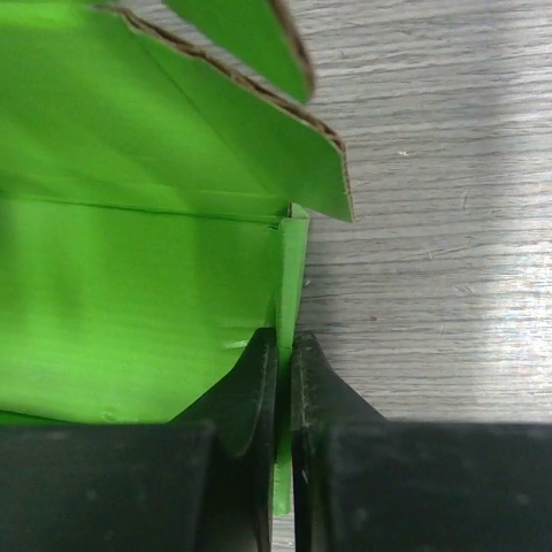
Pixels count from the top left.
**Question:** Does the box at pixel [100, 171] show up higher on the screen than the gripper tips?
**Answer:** yes

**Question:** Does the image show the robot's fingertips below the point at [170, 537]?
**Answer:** no

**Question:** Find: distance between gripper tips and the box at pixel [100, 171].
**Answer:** about 7 cm

